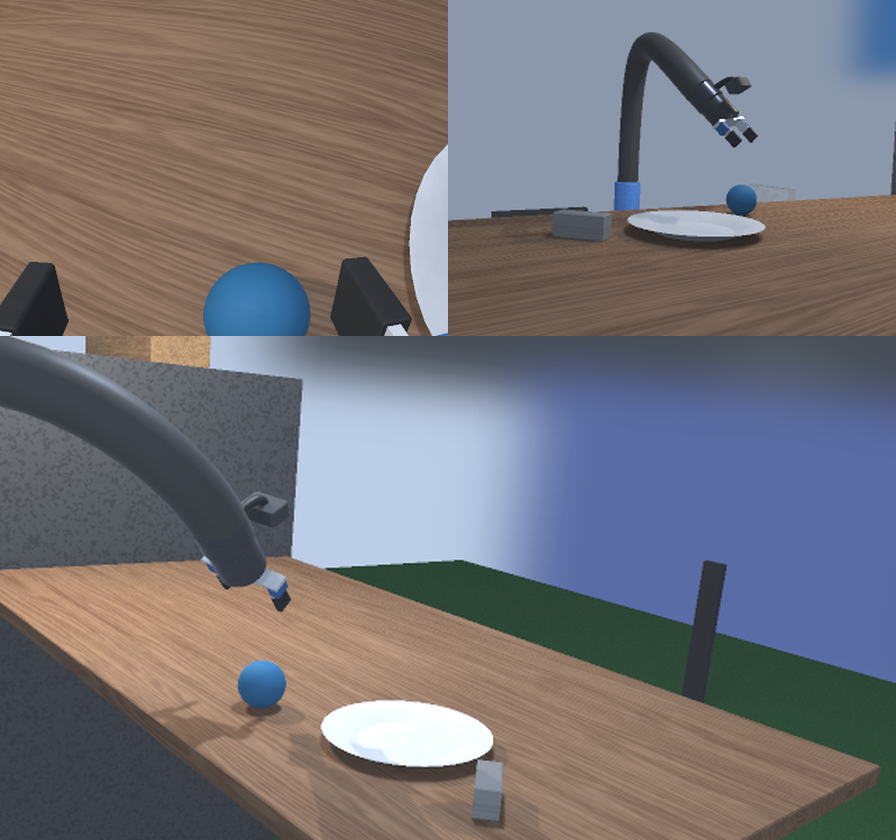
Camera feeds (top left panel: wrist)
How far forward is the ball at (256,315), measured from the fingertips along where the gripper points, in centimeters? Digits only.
6.4
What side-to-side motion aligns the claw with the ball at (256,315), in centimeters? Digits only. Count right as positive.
+3.1
